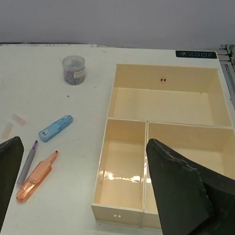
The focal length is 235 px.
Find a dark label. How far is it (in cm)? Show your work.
Pixel: (196, 54)
Edges: (175, 54), (216, 55)
Apparent size = √((216 - 175)² + (55 - 54)²) = 41 px
Physical size ≈ 10.9 cm
Distance = focal length × physical size / apparent size = 235 × 10.9 / 41 = 62.5 cm
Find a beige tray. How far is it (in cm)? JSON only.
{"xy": [169, 124], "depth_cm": 41.9}
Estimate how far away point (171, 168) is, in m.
0.106
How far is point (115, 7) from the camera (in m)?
0.656
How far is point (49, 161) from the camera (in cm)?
46.0
